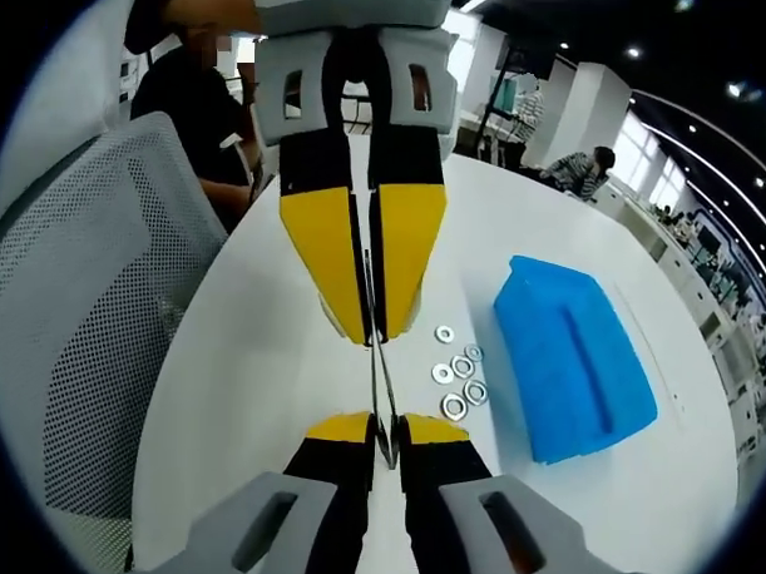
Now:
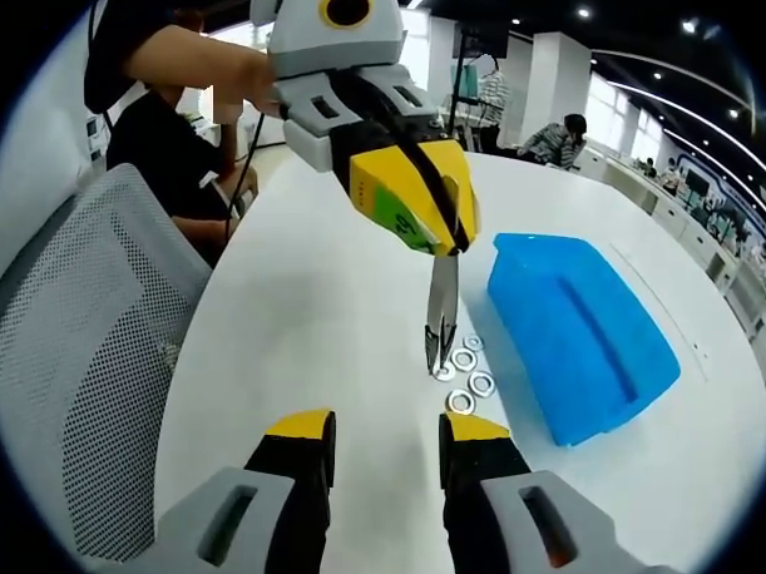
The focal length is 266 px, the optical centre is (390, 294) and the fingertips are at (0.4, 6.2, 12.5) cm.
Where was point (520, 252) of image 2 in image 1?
[531, 276]
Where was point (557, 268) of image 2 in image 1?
[561, 298]
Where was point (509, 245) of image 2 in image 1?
[522, 267]
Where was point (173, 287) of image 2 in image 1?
[186, 245]
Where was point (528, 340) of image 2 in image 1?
[524, 359]
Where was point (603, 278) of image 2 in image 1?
[602, 315]
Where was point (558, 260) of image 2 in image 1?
[564, 290]
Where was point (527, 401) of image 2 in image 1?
[514, 416]
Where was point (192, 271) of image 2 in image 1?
[207, 232]
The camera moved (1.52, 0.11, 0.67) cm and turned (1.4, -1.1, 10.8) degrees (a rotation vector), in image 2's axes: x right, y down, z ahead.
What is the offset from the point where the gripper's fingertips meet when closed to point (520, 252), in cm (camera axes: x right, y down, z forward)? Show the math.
Match in image 1: (531, 276)
Lens distortion: too large to triangulate
Depth by eye ≈ 21.1 cm
Right of the camera ≈ 11.4 cm
Down from the camera ≈ -3.7 cm
Offset = (right, down, depth) − fingertips = (11.4, -3.7, 21.1) − (0.4, 6.2, 12.5) = (11.0, -9.9, 8.6) cm
Would the fingertips close on that exact spot? no
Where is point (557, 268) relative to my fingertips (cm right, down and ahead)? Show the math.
Match in image 1: (561, 298)
Lens distortion: too large to triangulate
Depth by eye ≈ 23.3 cm
Right of the camera ≈ 17.1 cm
Down from the camera ≈ -2.6 cm
Offset = (right, down, depth) − fingertips = (17.1, -2.6, 23.3) − (0.4, 6.2, 12.5) = (16.7, -8.8, 10.8) cm
Would the fingertips close on that exact spot? no
